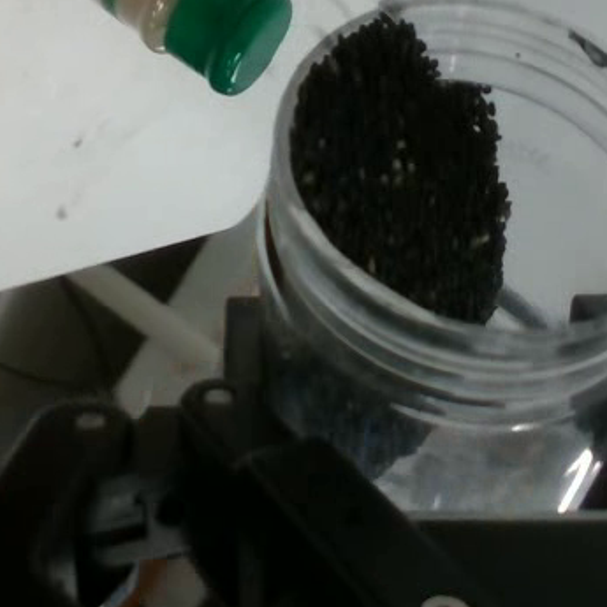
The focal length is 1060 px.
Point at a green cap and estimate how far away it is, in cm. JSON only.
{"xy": [229, 20], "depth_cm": 30.6}
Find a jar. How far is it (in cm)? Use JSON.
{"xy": [465, 416], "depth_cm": 14.9}
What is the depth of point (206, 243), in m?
1.187
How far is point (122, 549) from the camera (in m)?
0.137
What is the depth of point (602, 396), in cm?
15.1
